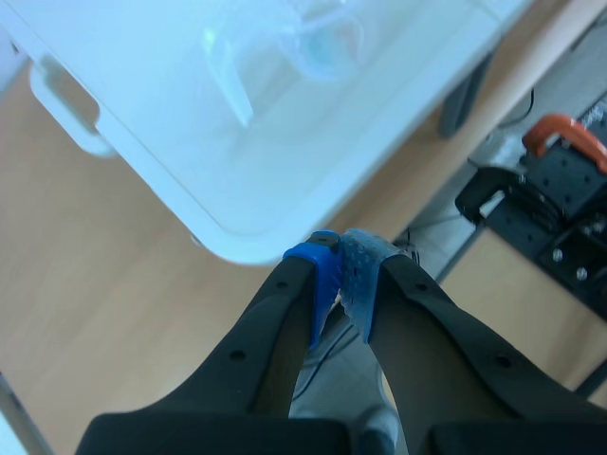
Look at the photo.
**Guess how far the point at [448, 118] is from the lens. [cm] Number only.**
41.9

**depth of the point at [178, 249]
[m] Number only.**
0.556

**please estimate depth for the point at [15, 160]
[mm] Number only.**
646

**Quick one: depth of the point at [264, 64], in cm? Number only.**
30.2

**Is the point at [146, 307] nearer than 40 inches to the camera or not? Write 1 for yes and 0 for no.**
1

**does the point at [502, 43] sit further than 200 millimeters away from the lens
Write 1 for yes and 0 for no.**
1

